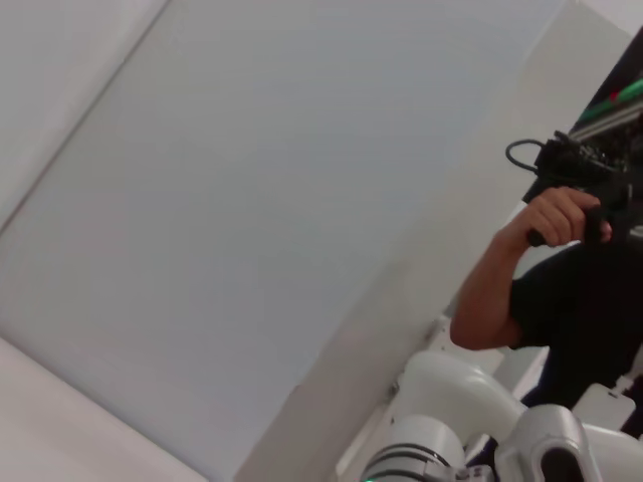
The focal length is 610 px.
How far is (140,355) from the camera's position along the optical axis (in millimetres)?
684

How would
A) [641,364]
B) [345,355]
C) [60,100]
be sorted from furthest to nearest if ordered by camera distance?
[345,355], [641,364], [60,100]

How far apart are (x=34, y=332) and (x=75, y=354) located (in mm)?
52

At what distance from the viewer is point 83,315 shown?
2.245 feet

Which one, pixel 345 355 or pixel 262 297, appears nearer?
pixel 262 297

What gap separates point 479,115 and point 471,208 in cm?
70.7

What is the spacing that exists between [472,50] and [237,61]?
10.04 inches

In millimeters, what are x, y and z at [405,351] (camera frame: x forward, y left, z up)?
(1402, -207, -248)

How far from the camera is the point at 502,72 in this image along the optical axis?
66.9 centimetres

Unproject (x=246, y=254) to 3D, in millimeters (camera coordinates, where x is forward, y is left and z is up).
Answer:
(678, 76, -12)

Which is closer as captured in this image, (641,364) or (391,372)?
(641,364)

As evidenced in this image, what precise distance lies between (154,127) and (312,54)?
0.626 feet

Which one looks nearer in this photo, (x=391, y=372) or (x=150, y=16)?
(x=150, y=16)

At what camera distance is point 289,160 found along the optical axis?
675mm

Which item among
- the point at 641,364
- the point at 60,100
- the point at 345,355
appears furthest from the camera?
the point at 345,355

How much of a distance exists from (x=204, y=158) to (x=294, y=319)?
0.20 m

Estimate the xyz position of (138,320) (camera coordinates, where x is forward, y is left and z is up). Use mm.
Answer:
(683, 196, -86)

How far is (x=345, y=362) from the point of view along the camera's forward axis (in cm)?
131.9

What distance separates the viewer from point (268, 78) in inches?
26.46

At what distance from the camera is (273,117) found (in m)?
0.67

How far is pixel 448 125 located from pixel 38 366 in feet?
1.73

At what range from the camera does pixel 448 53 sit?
66.7 centimetres

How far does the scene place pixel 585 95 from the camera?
131.8 cm
